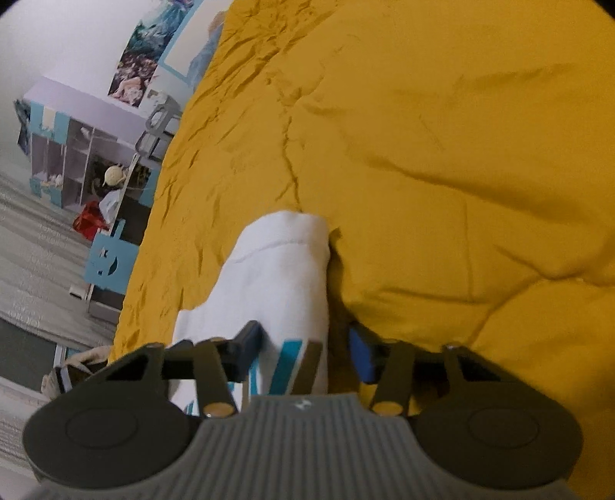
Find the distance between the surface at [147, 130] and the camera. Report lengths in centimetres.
The depth is 138.7 cm.
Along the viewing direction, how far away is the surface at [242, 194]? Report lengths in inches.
Approximately 13.4 in.
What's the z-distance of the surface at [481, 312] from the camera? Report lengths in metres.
I'd say 0.095 m.
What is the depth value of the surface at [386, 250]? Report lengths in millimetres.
143 mm or so.
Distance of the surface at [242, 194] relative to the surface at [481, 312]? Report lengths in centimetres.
Roughly 30.3 cm.
